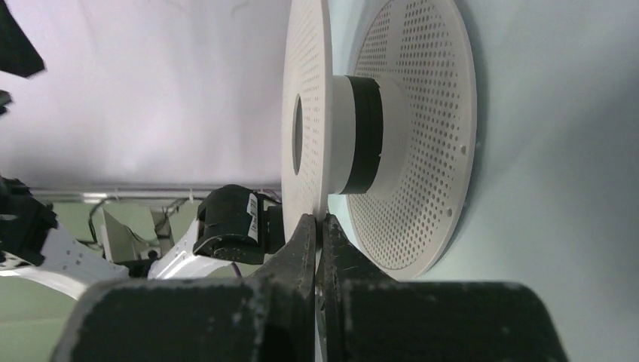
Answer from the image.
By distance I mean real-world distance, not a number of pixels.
distance pixel column 273, row 95 and pixel column 595, row 152
Tell me briefly.
Close to 22.9 inches.

Taking depth into account, what's the distance between pixel column 77, row 193 and pixel column 146, row 123? Tell me briefly.
Somewhere around 9.8 inches.

Guess how far pixel column 273, row 95 is from the lens. Tell me briefly.
Approximately 24.7 inches.

pixel column 509, row 151 further than 7 inches from cam
(Y/N)
N

